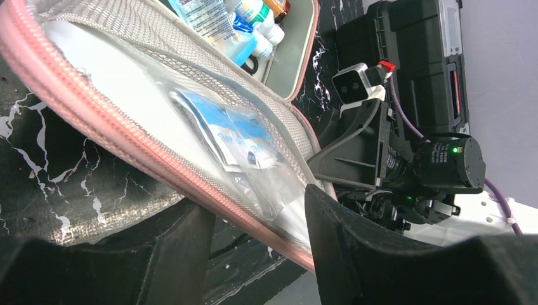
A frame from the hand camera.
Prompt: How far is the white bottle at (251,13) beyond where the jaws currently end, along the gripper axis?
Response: 328 millimeters.

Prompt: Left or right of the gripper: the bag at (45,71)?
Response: Left.

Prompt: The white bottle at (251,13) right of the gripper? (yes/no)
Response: No.

